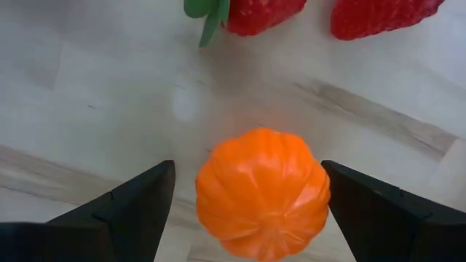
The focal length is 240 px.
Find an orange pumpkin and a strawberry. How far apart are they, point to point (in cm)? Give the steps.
Orange pumpkin: pixel (263, 182), depth ≈ 7.7 cm
Strawberry: pixel (362, 17), depth ≈ 8.0 cm
Gap in the image plane ≈ 6.5 cm
Depth gap = 8.0 − 7.7 = 0.3 cm
Total distance = √(gap in the image plane² + depth gap²) = √(6.5² + 0.3²) = 6.5 cm
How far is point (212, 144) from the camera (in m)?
0.109
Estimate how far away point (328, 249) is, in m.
0.133
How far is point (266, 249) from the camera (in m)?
0.081
